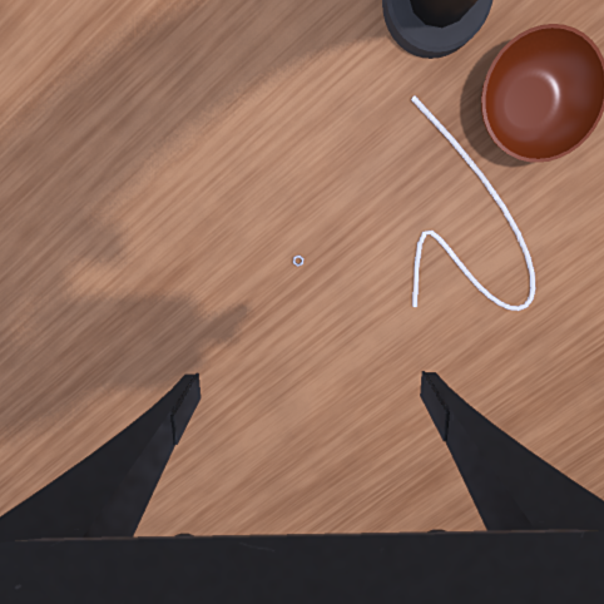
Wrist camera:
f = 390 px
Prompt: how far away is the bowl at x=544, y=93 from the camera in this shot
Options: 33.4 cm | 104.9 cm | 18.8 cm | 59.2 cm
Response: 33.4 cm

Prompt: Which of the two, the point at x=25, y=247 or the point at x=321, y=50, is further from the camera?
Options: the point at x=25, y=247 | the point at x=321, y=50
Response: the point at x=25, y=247

Prompt: what is distance of the point at x=107, y=292 to the camera
Options: 39.4 cm | 55.2 cm | 28.2 cm
Response: 39.4 cm

Prompt: Looking at this photo, what's the depth of the point at x=302, y=252?
Options: 57.6 cm | 131.9 cm | 87.2 cm | 38.1 cm
Response: 38.1 cm

Prompt: What's the depth to the point at x=127, y=125?
Options: 14.4 cm | 9.2 cm | 35.1 cm | 22.5 cm
Response: 35.1 cm

Prompt: camera to the point at x=558, y=14 distance pls
Options: 299.1 cm | 67.3 cm | 141.9 cm | 32.0 cm
Response: 32.0 cm

